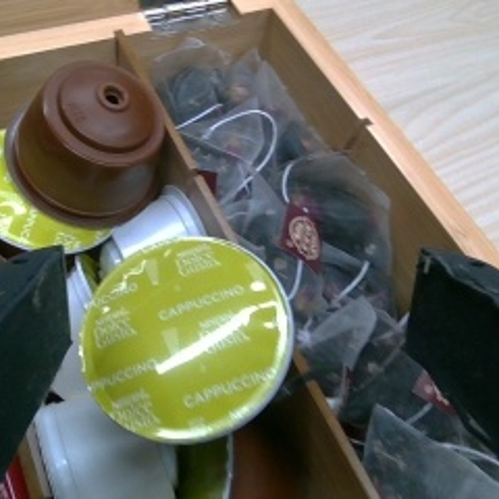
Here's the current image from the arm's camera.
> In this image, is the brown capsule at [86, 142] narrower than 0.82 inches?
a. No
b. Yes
a. No
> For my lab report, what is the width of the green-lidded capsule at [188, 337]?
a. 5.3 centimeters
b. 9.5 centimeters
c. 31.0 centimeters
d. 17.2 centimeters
a. 5.3 centimeters
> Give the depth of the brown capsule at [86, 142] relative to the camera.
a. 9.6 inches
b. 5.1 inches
b. 5.1 inches
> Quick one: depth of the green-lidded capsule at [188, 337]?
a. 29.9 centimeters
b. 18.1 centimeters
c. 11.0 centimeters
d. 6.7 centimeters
c. 11.0 centimeters
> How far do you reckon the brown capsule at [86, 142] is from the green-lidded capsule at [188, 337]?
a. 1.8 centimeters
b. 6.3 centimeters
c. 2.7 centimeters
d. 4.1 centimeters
b. 6.3 centimeters
